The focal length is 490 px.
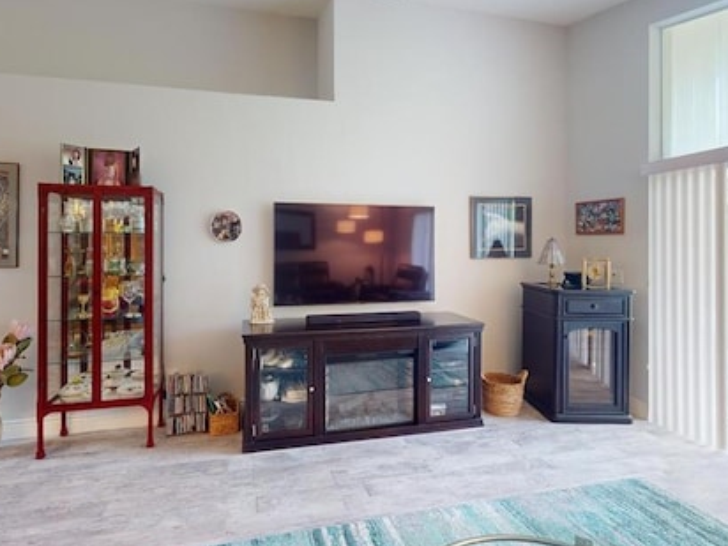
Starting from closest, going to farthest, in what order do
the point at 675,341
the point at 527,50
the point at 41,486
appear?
the point at 41,486, the point at 675,341, the point at 527,50

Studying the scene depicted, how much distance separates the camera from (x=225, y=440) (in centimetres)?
343

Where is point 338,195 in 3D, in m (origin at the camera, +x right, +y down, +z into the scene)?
(-0.22, -0.65, 4.12)

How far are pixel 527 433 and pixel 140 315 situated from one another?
117 inches

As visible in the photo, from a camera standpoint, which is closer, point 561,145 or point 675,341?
point 675,341

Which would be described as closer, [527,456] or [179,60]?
[527,456]

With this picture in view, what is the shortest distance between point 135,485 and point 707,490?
3.28m

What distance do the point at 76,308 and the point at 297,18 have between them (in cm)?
317

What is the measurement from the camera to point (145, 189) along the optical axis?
10.9 feet

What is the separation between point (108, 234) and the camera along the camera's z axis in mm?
3354

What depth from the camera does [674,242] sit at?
12.6ft

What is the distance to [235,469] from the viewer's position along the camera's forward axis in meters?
2.98

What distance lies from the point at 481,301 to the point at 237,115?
2.64 meters

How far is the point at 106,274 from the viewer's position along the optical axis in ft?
11.0

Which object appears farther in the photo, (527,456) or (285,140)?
(285,140)

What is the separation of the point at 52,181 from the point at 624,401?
4680 millimetres

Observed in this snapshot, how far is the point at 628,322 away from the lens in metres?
3.98

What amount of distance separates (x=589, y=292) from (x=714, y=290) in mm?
786

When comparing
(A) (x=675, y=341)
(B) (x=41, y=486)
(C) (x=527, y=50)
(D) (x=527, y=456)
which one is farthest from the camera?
(C) (x=527, y=50)

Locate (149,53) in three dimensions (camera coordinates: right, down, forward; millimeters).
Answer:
(-1837, -1863, 4129)

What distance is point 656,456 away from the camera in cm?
333

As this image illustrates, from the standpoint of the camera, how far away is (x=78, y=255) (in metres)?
3.37

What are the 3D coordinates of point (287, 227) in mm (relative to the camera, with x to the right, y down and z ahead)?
(-625, -366, 3910)
